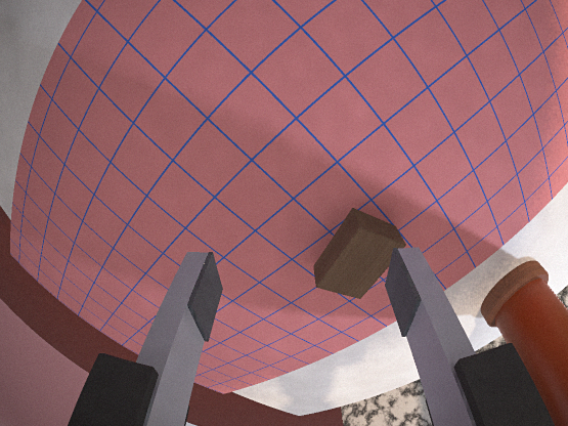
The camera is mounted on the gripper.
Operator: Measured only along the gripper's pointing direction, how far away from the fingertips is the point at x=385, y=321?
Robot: Still 2.5 inches.
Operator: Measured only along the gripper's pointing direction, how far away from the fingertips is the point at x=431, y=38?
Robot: Still 2.2 inches.
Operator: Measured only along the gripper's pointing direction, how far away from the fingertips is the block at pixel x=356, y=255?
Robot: Still 1.4 inches.
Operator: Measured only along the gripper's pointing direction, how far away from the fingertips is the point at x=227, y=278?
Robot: Still 2.2 inches.
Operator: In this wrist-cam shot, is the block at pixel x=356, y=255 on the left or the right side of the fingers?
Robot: Right!
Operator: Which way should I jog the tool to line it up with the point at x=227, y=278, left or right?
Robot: Left, that's it.
